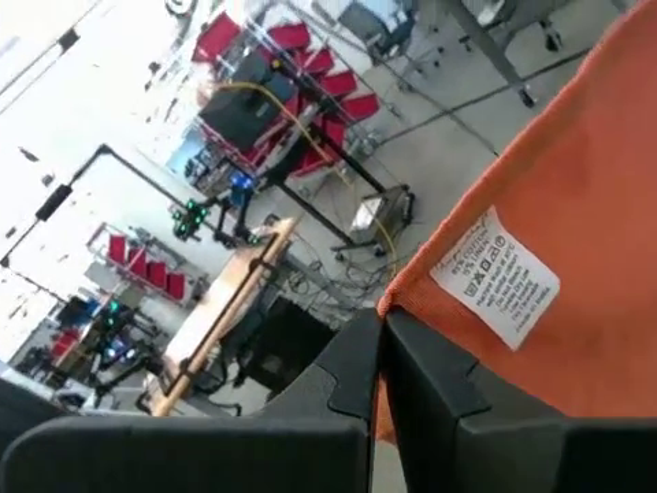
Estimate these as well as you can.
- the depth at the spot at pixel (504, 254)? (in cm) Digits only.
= 12
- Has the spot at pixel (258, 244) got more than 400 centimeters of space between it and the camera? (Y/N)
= N.
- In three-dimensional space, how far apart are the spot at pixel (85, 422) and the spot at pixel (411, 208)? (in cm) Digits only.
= 325
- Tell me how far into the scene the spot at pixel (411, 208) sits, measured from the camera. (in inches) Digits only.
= 126
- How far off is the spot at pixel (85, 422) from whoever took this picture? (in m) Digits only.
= 0.04
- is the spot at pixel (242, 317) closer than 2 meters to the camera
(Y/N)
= N.
